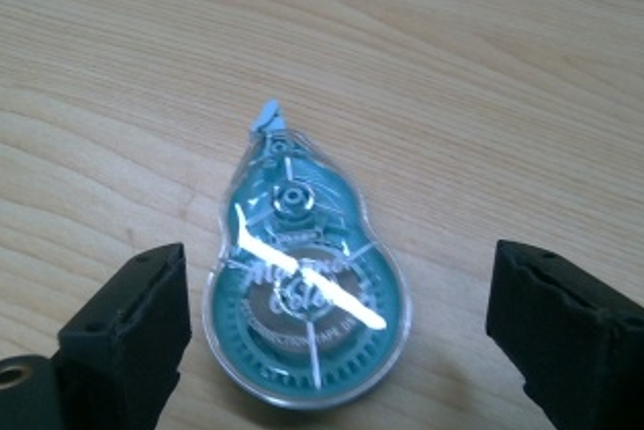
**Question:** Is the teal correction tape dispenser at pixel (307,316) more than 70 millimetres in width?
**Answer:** No

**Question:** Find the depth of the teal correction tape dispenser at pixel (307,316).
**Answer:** 107 millimetres

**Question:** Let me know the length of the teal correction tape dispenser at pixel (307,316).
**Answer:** 68 millimetres

